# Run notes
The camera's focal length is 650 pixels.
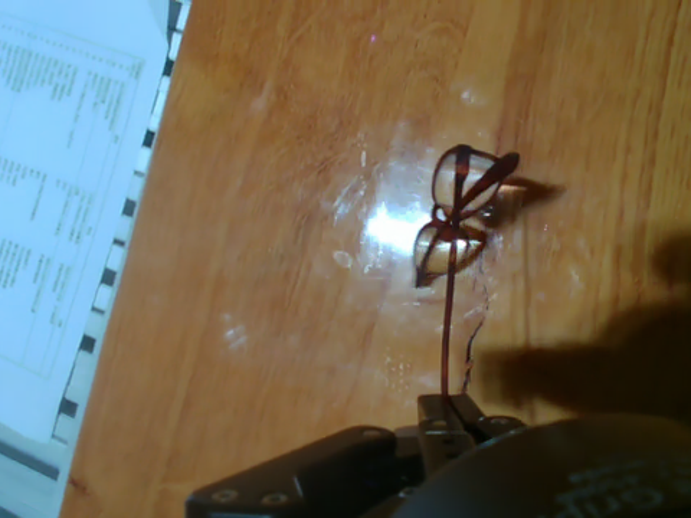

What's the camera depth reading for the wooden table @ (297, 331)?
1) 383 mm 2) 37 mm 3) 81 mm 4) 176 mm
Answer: 1
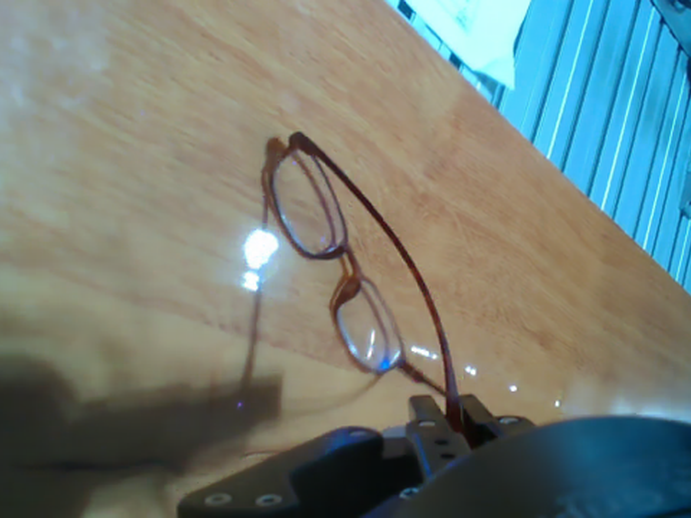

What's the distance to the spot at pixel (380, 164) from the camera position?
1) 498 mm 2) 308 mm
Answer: 2
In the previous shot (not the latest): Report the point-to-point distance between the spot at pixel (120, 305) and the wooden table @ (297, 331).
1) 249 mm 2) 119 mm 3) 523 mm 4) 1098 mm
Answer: 2
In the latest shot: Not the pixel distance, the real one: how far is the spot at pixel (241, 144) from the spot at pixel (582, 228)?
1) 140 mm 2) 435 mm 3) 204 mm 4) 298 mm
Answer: 4
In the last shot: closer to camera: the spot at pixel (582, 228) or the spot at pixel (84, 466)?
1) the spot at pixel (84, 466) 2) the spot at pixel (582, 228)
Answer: 1
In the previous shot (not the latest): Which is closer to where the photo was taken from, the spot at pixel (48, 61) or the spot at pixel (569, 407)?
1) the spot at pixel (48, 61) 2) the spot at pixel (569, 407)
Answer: 2
